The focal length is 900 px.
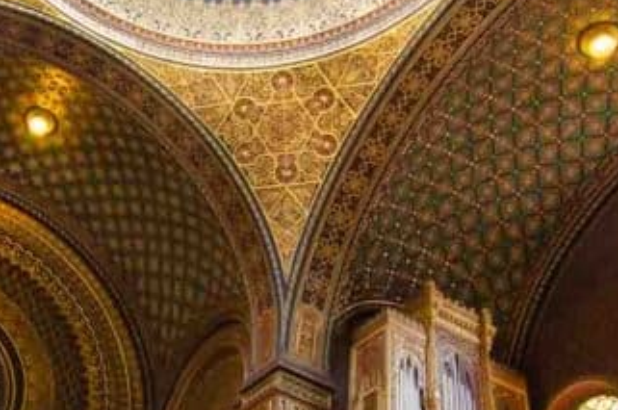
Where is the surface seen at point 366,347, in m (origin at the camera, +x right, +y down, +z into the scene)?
(0.73, 1.88, 12.05)

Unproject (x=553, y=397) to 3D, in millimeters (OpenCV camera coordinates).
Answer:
(3132, 2540, 12373)

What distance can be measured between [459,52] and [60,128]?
5746mm

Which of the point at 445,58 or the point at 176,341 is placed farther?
the point at 176,341

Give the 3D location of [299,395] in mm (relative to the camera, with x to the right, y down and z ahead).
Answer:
(-122, 2391, 11325)

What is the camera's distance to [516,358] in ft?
43.2

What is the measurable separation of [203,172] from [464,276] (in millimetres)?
3976

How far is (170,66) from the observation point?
1255cm

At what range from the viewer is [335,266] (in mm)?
12484

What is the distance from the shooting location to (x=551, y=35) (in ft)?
39.2

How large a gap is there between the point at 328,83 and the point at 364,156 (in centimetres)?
111

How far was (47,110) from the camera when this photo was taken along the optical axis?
13155mm

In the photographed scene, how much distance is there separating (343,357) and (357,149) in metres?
2.80

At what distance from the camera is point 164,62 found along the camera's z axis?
1253cm

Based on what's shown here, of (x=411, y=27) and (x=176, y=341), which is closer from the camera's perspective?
(x=411, y=27)

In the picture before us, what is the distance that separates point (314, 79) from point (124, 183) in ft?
11.1

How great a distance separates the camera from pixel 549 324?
1306 cm

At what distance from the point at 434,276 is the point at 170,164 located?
4062mm

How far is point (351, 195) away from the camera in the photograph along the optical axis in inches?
496

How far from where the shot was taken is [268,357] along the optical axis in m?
11.7

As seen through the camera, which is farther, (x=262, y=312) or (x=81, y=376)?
(x=81, y=376)
